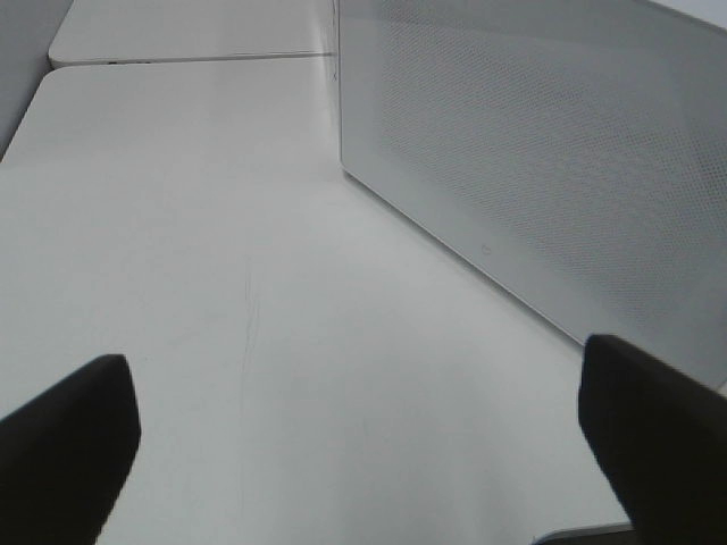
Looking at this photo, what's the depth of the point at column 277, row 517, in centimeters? about 33.9 cm
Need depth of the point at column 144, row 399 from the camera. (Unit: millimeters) about 388 mm
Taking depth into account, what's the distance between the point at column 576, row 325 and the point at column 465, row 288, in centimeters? about 8.8 cm
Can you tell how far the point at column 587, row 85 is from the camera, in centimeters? about 29.1 cm
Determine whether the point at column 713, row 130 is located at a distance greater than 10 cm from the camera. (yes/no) yes
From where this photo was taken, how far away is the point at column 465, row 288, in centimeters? about 44.8 cm
